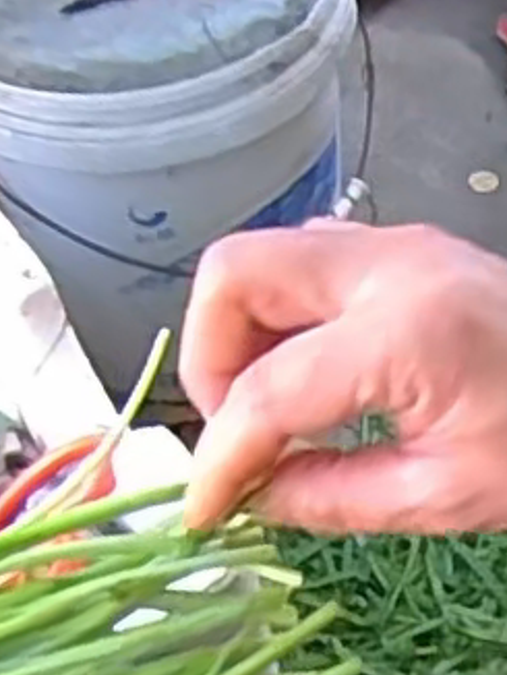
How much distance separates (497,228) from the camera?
1.153 metres

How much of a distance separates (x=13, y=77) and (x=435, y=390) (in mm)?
594

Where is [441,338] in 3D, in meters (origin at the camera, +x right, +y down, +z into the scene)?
(0.041, 0.000, 0.266)

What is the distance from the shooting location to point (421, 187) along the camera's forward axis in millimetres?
1203

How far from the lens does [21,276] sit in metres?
0.527

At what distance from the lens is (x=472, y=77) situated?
127.2cm

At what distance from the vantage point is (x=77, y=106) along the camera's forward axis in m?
0.784

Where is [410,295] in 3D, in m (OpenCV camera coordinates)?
(0.035, -0.010, 0.271)

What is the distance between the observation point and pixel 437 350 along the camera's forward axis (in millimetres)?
266

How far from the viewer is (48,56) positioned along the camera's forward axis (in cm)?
79.7

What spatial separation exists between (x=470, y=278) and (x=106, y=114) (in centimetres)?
54.0

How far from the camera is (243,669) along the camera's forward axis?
12.54 inches

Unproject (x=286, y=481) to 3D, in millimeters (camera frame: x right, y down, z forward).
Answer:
(8, 35, 301)

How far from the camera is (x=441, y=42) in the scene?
4.283ft

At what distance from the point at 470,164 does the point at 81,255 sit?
45.9 cm
